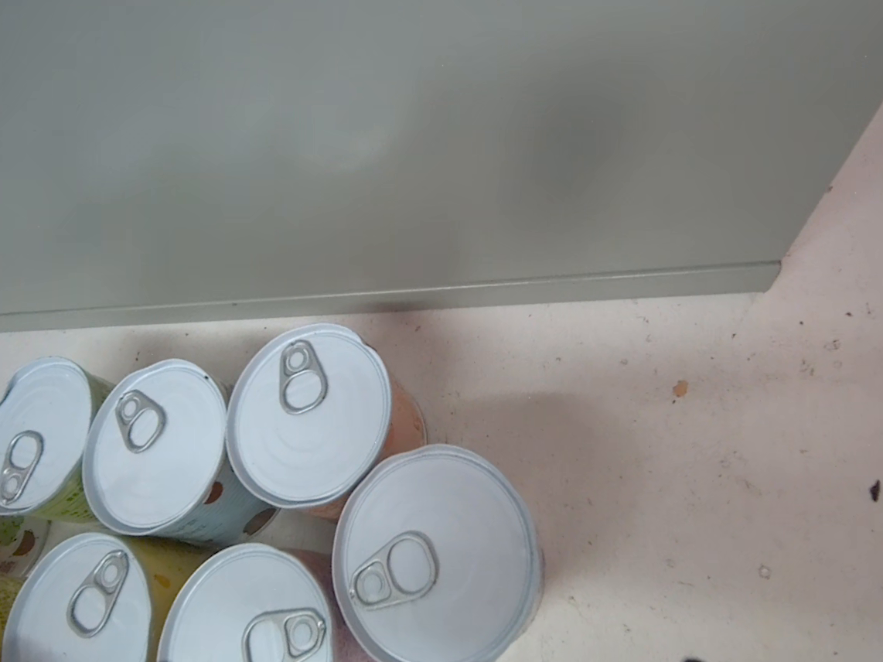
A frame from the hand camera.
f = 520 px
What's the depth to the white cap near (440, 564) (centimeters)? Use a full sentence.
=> The white cap near (440, 564) appears at a camera distance of 18.4 centimeters.
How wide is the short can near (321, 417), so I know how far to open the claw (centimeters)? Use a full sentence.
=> Side to side, the width of the short can near (321, 417) is about 7.4 centimeters.
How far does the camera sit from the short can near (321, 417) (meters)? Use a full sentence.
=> The z-distance from the camera to the short can near (321, 417) is 0.214 meters.
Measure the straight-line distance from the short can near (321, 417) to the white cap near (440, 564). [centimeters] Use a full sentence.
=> The direct distance between the short can near (321, 417) and the white cap near (440, 564) works out to 7.4 centimeters.
